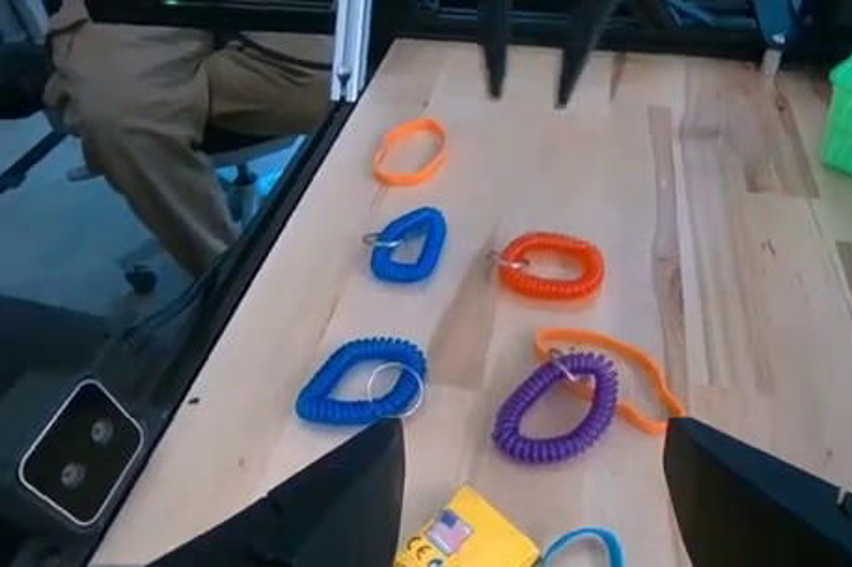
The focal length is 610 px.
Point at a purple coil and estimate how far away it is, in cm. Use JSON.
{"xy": [541, 450], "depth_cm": 24.6}
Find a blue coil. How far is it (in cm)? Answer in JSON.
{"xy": [321, 409], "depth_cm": 26.0}
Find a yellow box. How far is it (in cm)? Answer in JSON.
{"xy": [467, 560], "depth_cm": 21.2}
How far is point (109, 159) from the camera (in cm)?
94.0
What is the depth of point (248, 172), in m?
1.37
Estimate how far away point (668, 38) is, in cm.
48.5
